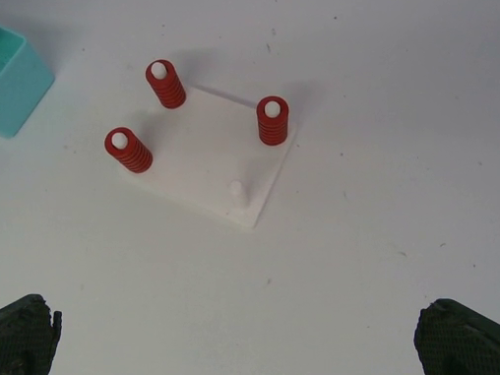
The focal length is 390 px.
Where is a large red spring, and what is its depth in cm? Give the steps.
Location: (123, 145)
Endpoints: (118, 161), (139, 140)
Size in pixels = √((139 - 118)² + (161 - 140)²) = 30 px
Actual size ≈ 2.8 cm
Distance = focal length × actual size / size in pixels = 390 × 2.8 / 30 = 36.4 cm
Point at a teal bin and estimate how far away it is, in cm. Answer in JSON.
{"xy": [3, 91], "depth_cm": 40.7}
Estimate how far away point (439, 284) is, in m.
0.359
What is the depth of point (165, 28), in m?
0.479
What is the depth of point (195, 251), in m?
0.392
